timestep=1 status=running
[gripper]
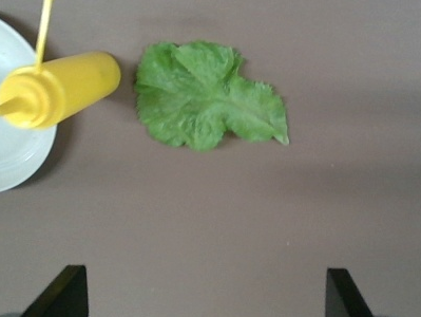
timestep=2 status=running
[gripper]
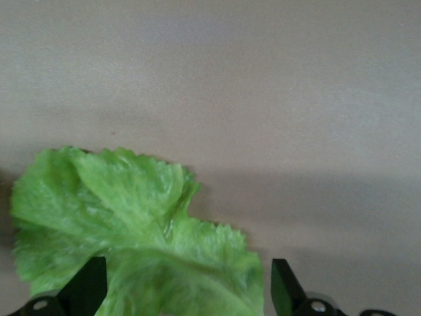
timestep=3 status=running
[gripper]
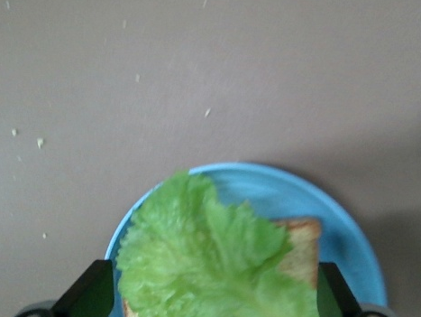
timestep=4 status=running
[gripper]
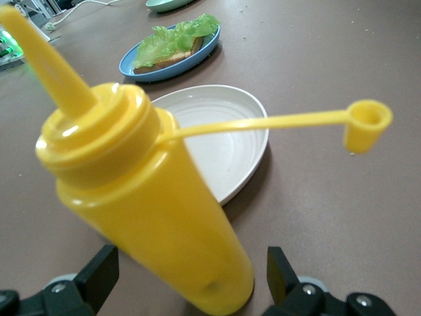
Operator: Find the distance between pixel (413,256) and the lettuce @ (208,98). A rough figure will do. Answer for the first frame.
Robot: 30 cm
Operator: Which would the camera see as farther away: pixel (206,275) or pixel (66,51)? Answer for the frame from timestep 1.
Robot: Pixel (206,275)
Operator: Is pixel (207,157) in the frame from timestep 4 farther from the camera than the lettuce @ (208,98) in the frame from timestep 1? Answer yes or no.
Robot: No
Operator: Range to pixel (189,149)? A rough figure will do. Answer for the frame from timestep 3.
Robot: 26 cm
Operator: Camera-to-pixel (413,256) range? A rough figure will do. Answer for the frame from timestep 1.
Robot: 46 cm
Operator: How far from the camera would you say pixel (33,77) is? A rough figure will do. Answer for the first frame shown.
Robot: 28 cm
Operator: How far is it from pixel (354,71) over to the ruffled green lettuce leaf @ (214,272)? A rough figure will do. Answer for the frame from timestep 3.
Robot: 16 cm
